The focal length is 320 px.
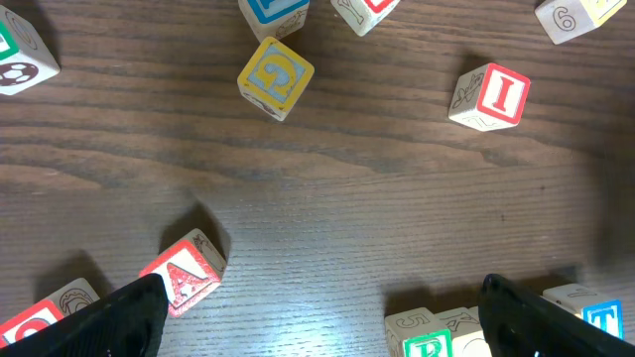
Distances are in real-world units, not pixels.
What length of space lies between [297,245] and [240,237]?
35 millimetres

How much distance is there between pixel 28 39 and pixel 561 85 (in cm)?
32.7

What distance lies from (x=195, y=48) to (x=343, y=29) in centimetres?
9.1

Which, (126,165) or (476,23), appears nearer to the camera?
(126,165)

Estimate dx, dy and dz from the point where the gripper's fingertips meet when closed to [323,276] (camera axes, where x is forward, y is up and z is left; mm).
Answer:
(110, -28, -3)

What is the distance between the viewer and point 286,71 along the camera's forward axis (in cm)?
16.7

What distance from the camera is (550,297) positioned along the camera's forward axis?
0.741 feet

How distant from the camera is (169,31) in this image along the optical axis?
0.18 meters

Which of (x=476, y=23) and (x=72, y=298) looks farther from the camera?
(x=476, y=23)

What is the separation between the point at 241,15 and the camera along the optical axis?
0.630ft

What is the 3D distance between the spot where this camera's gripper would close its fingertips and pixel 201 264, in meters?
0.09

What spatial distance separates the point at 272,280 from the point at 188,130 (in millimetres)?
104

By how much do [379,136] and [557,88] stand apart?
0.457 ft

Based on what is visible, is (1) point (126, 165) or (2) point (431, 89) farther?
(2) point (431, 89)

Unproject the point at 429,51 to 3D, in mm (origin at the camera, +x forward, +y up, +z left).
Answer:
(213, 85, -72)

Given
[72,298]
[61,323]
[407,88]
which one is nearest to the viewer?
[61,323]

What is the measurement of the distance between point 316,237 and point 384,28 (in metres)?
0.14

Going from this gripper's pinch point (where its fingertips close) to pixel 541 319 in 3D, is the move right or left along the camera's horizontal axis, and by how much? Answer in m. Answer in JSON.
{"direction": "right", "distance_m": 0.048}

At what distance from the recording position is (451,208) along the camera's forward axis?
0.22 m

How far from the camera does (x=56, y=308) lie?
153 mm

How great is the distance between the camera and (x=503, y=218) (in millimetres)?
226

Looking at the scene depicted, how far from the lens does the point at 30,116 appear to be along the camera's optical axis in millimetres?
175

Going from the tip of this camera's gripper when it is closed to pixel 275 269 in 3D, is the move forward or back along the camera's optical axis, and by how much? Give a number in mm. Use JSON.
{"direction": "forward", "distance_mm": 105}

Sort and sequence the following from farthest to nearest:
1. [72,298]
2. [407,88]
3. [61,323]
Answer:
[407,88]
[72,298]
[61,323]

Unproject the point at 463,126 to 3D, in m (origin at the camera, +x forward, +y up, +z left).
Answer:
(0.218, 0.036, -0.097)

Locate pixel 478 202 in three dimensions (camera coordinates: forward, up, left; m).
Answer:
(0.222, -0.017, -0.109)

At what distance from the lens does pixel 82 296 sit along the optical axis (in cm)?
17.2
